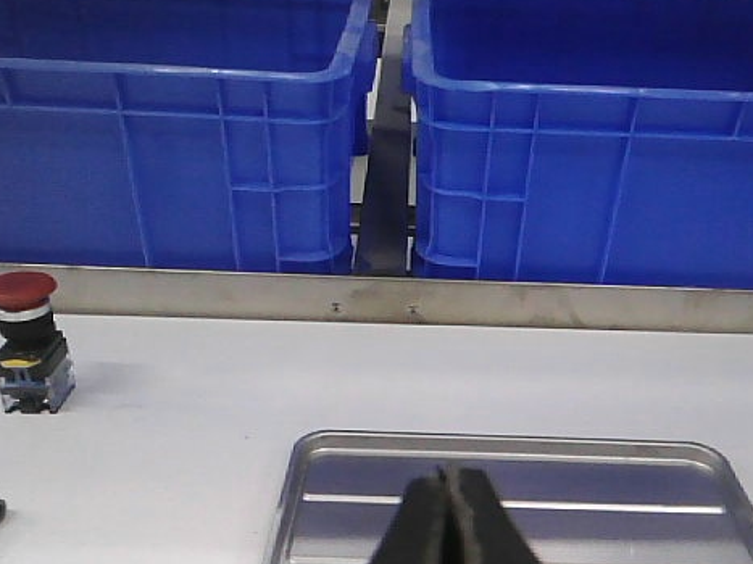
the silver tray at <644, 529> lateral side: right
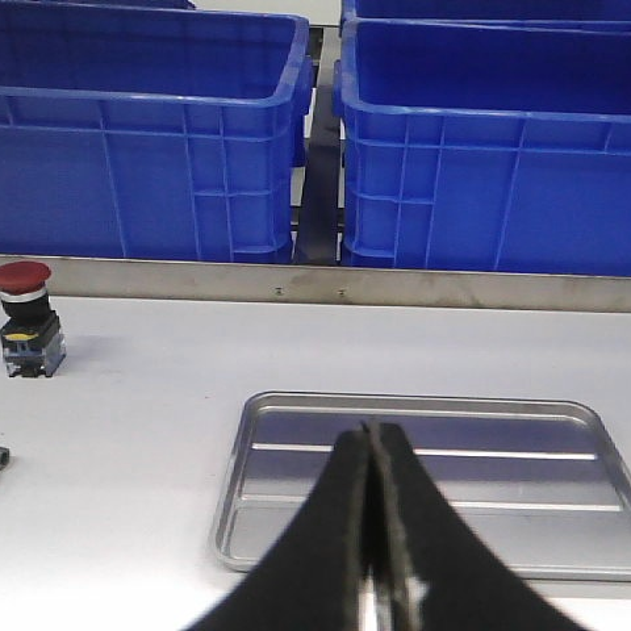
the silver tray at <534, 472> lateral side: right
